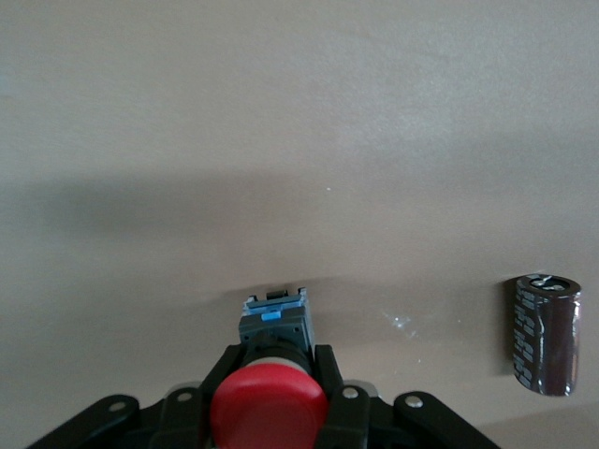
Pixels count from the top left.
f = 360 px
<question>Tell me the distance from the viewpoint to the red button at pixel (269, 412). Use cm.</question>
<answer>11.3 cm.</answer>
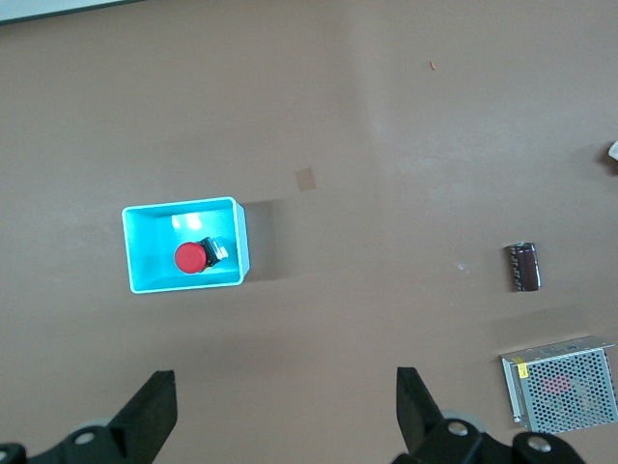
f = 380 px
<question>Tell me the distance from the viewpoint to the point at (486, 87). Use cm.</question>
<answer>50.2 cm.</answer>
